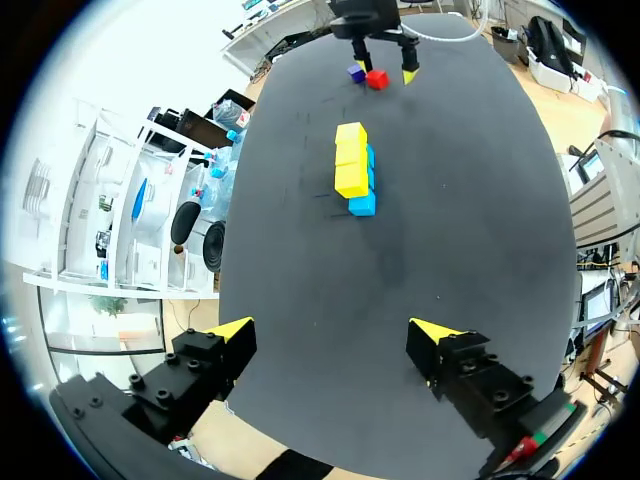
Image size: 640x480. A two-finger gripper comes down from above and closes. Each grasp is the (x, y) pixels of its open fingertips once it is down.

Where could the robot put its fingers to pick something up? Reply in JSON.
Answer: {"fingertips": [[329, 160], [387, 165]]}

